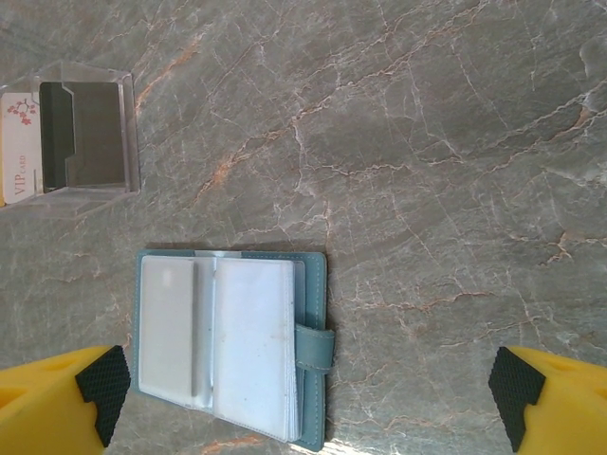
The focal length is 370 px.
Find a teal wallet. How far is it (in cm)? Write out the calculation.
Position in the image: (232, 341)
Endpoints: (230, 420), (235, 251)
Size in the image = √((235 - 230)² + (420 - 251)²) = 169 px
True size ≈ 9.9 cm
Depth = focal length · true size / size in the image = 370 · 9.9 / 169 = 21.7 cm
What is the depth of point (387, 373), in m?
0.182
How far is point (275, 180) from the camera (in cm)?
22.4
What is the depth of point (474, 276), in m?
0.165
